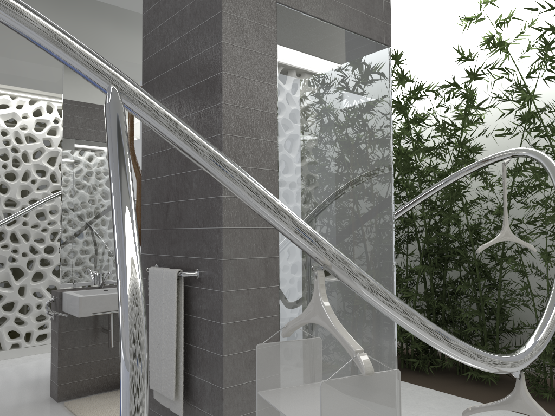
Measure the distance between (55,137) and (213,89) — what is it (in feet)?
15.3

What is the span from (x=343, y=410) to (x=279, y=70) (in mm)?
1667

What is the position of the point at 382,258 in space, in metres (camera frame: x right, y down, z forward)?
(0.59, 0.28, 2.71)

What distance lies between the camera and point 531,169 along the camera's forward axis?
4.36m

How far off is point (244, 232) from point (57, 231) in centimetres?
473

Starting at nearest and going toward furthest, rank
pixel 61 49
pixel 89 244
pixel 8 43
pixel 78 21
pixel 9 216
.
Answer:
pixel 61 49, pixel 89 244, pixel 9 216, pixel 8 43, pixel 78 21

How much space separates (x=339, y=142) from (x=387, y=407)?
1.67 metres

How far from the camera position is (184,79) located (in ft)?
7.57

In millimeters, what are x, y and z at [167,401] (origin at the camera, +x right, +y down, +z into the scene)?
(-512, 904, 2242)

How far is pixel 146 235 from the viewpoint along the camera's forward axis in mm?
2580

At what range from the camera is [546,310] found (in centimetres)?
181

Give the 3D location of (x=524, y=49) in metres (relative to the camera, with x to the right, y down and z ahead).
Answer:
(2.62, -1.68, 5.10)

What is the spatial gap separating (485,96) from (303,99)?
3835 mm

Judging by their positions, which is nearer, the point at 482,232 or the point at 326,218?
the point at 326,218

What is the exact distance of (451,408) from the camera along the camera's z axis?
12.9 ft

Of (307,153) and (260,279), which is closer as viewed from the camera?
(260,279)

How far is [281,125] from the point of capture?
2.26 metres

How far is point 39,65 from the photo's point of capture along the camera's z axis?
5.58 meters

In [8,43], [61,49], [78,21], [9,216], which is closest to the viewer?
[61,49]

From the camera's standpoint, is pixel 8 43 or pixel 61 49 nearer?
pixel 61 49

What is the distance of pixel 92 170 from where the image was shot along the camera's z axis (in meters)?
4.08

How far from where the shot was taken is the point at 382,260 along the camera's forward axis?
271cm

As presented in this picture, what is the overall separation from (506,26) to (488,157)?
2.94 meters
